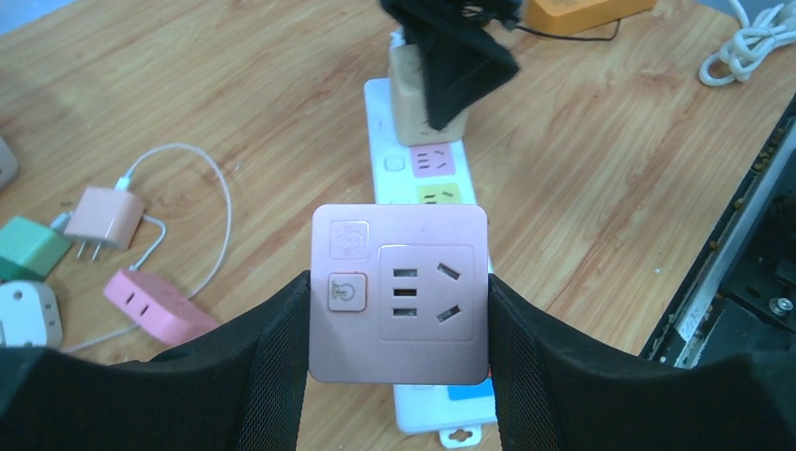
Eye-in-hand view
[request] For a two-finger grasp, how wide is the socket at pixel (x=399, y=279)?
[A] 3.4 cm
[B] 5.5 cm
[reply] [B]
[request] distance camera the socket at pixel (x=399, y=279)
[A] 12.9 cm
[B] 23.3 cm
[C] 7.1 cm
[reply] [A]
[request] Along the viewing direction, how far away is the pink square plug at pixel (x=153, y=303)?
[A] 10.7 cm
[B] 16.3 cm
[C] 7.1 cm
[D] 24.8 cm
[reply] [D]
